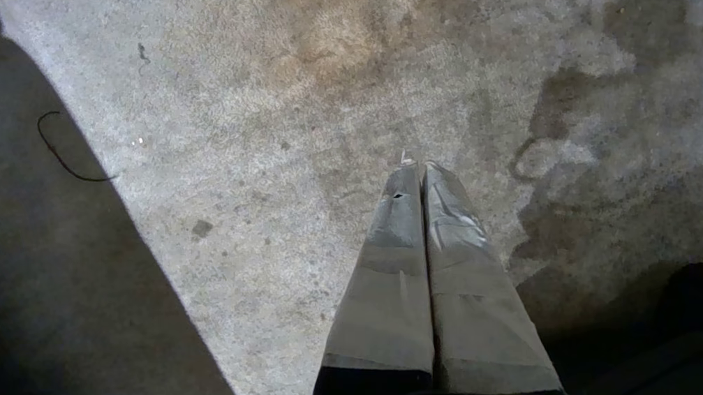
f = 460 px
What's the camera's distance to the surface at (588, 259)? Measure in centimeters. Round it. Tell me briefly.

47 cm.

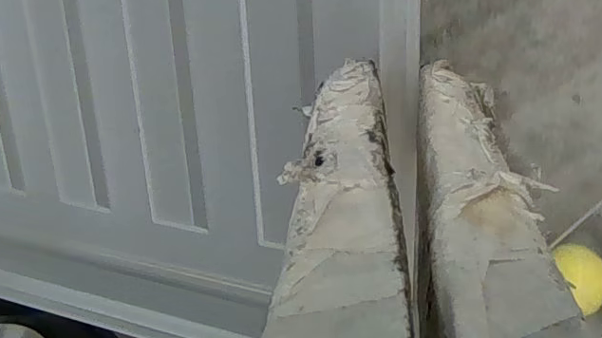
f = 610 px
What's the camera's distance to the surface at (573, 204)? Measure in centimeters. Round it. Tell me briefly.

59 cm.

